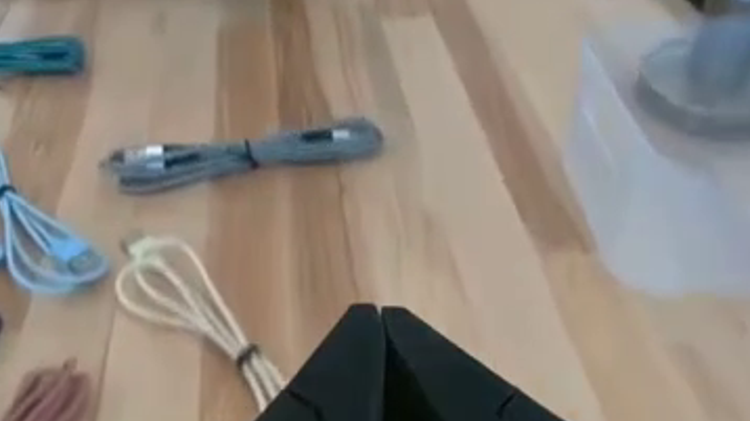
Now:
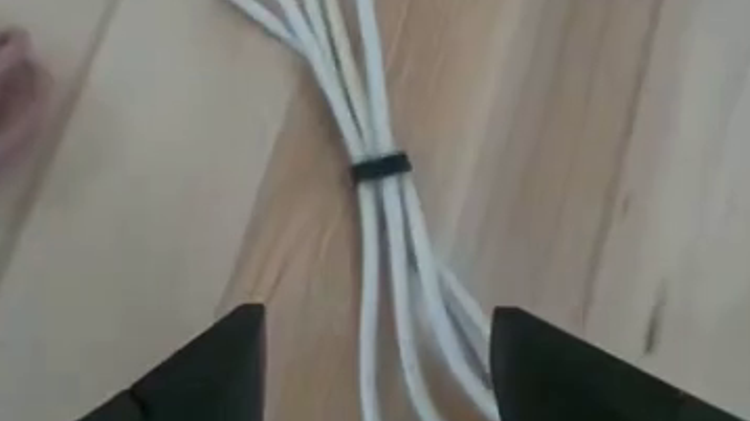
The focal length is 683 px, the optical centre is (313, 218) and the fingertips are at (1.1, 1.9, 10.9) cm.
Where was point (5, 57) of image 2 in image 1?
[68, 372]
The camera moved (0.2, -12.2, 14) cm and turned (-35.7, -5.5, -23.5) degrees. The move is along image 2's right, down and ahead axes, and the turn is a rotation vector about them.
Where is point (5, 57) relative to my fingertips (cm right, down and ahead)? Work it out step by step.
In image 1: (68, 372)
Lens distortion: small
With the camera's turn undone = (68, 372) rotated by (35.7, 5.5, 23.5) degrees = (168, -168)
Disparity in y = -168 - 57 = -225 px
Pixels from centre = -168 - 218 = -386 px
Depth = (focal length * move down - pixels from centre * move ahead) / disparity = (683 * (-12.2) - (-386) * 14) / (-225) = (-8332.6 - (-5404)) / (-225) = -2928.6 / (-225) = 13.0 cm
Right of the camera = (x - centre x) * depth / focal length = (5 - 313) * 13.0 / 683 = -5.9 cm
Down from the camera = (y - centre y) * depth / focal length = (57 - 218) * 13.0 / 683 = -3.1 cm
From the fingertips = (right, down, depth) - fingertips = (-5.9, -3.1, 13.0) - (1.1, 1.9, 10.9) = (-7.0, -5.0, 2.1) cm
Would the fingertips close on that exact spot? no
